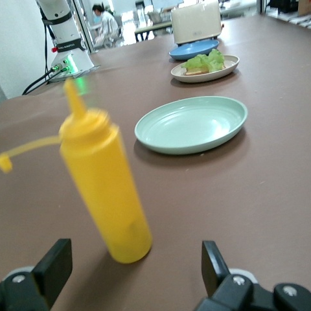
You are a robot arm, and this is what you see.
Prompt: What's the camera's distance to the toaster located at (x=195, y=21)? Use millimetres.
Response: 1201

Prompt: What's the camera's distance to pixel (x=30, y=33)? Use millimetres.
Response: 1361

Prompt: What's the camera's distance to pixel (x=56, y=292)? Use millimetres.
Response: 128

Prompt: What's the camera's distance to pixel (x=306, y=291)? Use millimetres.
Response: 99

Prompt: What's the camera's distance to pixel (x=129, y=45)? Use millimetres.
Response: 1670

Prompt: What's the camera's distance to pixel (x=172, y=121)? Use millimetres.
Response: 493

